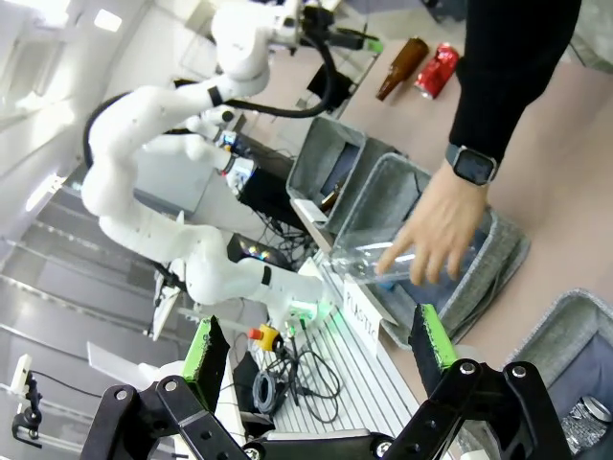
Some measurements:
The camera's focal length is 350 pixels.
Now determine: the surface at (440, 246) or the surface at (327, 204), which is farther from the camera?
surface at (327, 204)
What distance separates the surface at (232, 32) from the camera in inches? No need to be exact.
24
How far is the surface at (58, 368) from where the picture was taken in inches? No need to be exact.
95
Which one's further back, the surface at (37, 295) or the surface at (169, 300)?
surface at (37, 295)
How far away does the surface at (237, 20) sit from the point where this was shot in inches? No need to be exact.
24
